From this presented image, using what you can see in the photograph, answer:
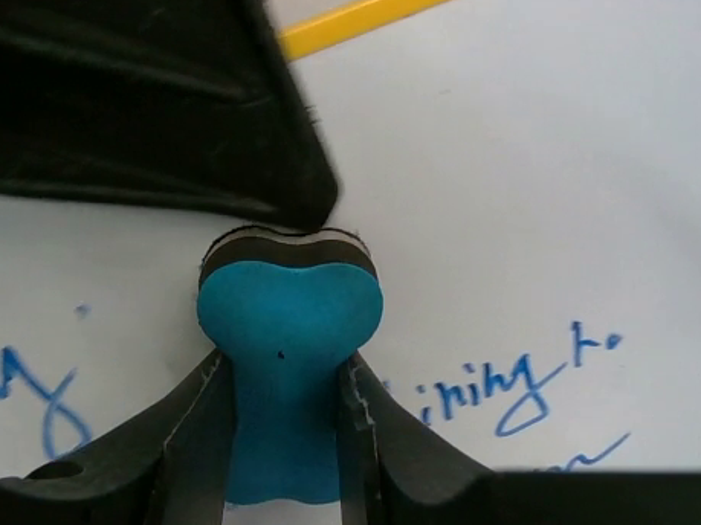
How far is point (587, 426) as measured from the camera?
0.194m

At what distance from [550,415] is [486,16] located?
120 mm

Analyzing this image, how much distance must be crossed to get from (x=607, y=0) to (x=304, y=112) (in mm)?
72

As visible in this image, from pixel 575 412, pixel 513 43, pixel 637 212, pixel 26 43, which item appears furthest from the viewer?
pixel 575 412

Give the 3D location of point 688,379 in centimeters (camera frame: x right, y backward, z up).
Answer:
(10.8, -19.6, -3.8)

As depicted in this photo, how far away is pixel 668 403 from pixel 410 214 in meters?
0.120

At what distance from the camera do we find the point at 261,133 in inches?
4.35

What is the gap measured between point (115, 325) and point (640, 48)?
137 mm

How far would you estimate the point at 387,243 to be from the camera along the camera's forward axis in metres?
0.147

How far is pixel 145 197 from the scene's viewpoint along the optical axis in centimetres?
11.0

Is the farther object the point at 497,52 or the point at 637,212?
the point at 637,212

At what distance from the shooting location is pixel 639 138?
0.504 ft

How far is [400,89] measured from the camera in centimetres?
13.0

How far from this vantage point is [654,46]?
14.3 centimetres

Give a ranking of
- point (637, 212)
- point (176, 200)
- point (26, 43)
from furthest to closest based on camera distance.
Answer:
point (637, 212) > point (176, 200) > point (26, 43)

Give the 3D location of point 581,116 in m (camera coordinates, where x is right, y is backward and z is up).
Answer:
(0.054, -0.146, 0.034)

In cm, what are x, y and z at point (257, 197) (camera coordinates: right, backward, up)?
(-1.9, -11.9, 1.3)

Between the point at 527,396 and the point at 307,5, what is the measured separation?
0.236 m

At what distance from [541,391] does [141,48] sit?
0.146m

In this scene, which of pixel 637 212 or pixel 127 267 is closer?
pixel 127 267

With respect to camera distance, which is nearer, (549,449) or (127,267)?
(127,267)

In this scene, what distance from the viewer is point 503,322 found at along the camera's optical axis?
16.8 centimetres

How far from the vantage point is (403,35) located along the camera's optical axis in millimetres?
125
